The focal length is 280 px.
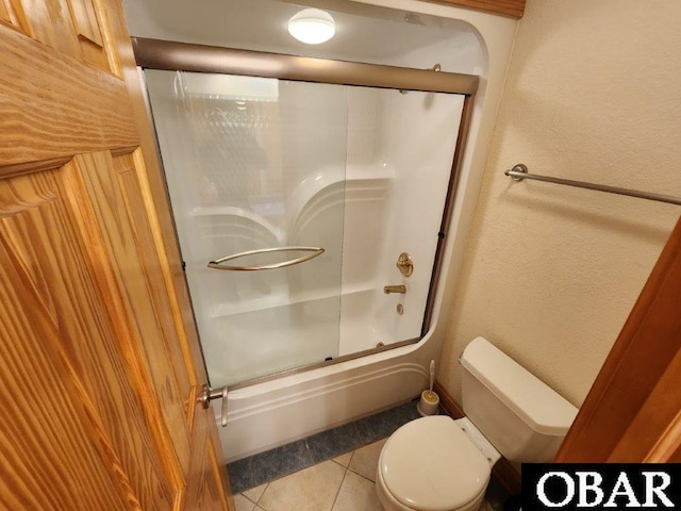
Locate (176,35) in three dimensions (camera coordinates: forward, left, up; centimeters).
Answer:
(136, 79, 105)

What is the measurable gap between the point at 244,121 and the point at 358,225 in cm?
96

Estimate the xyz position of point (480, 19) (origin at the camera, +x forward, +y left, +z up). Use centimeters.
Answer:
(96, -47, 80)

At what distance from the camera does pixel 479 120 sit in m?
1.11

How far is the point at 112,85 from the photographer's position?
0.40 metres

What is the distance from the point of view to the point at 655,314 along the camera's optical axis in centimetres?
36

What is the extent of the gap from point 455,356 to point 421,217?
2.54 ft

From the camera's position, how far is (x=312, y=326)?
1.74 metres

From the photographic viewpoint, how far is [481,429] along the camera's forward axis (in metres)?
1.14

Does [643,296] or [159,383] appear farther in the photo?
[159,383]

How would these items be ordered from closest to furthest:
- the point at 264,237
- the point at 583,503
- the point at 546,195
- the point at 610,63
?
the point at 583,503 < the point at 610,63 < the point at 546,195 < the point at 264,237

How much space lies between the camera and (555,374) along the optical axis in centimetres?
103

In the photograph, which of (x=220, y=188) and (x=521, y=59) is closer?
(x=521, y=59)

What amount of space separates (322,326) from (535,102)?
1429mm

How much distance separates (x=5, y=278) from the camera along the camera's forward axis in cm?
21

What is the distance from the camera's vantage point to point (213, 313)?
1.62 m

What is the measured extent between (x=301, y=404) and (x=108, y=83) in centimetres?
133

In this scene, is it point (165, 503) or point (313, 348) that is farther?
point (313, 348)

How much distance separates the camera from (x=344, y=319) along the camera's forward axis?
214 cm

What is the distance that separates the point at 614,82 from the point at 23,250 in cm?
125

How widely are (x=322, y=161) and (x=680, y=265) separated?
158 cm

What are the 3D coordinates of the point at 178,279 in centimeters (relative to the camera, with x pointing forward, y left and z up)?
(67, 38, -6)

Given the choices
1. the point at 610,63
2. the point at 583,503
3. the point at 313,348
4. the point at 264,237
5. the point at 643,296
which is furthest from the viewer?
the point at 264,237
